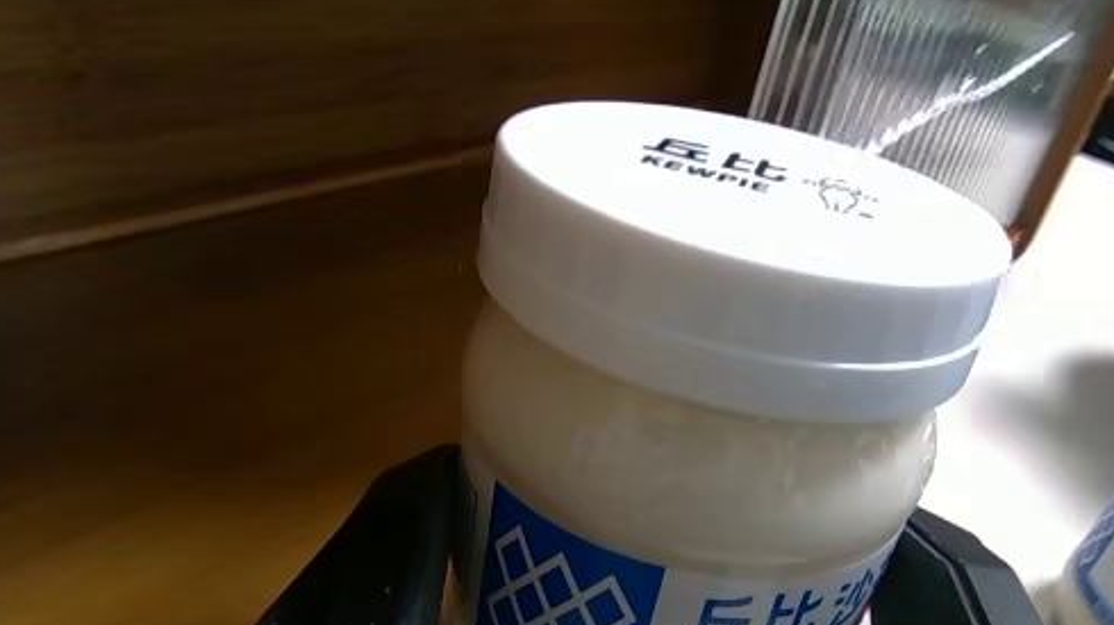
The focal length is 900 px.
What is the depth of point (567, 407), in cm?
8.1
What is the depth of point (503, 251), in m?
0.080
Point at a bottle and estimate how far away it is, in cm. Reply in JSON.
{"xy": [730, 321], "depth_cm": 7.0}
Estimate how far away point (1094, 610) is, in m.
0.211
